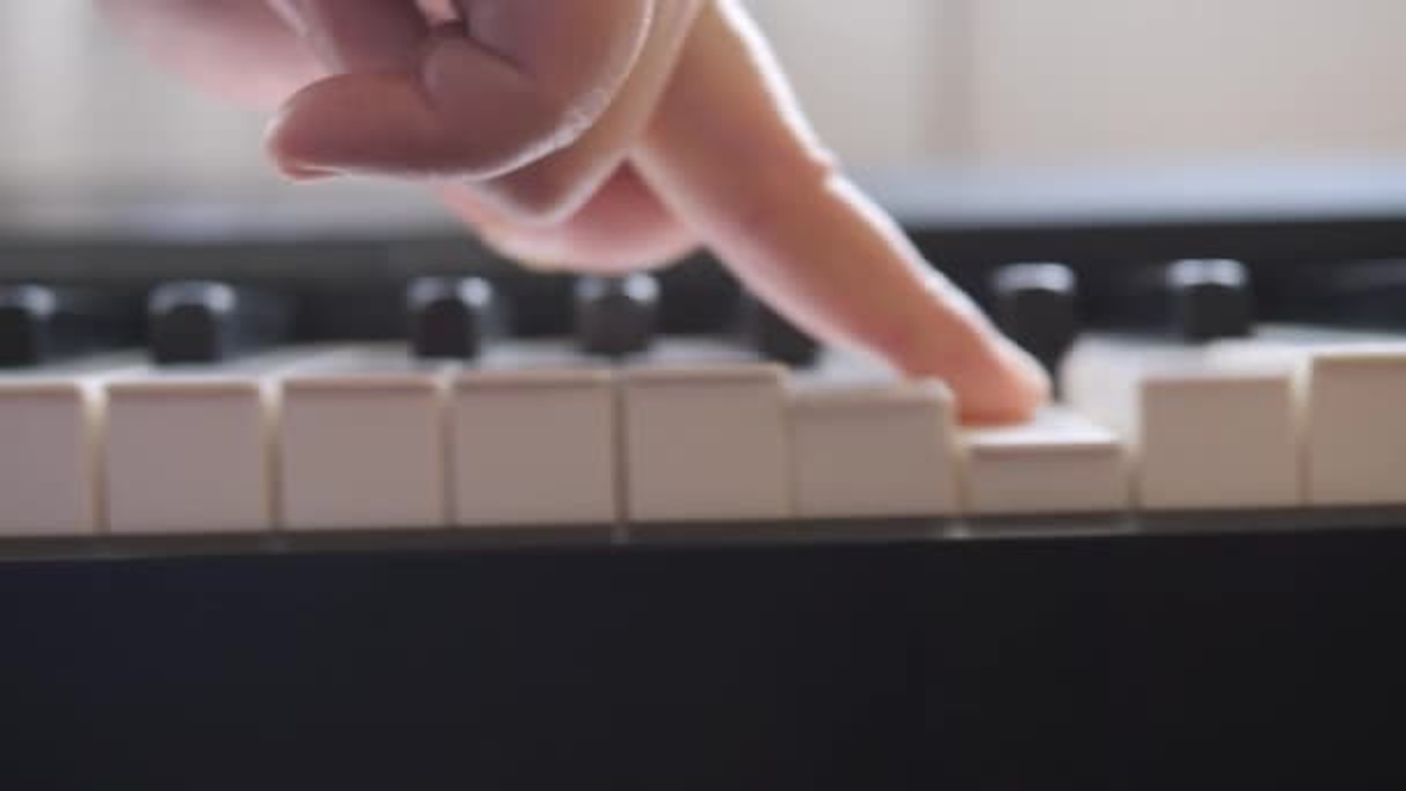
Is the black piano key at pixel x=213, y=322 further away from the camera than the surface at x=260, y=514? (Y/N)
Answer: Y
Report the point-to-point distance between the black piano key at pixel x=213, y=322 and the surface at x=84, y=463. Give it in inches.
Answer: approximately 2.4 inches
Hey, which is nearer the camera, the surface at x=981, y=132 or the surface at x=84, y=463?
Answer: the surface at x=84, y=463
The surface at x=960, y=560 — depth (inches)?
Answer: approximately 10.2 inches
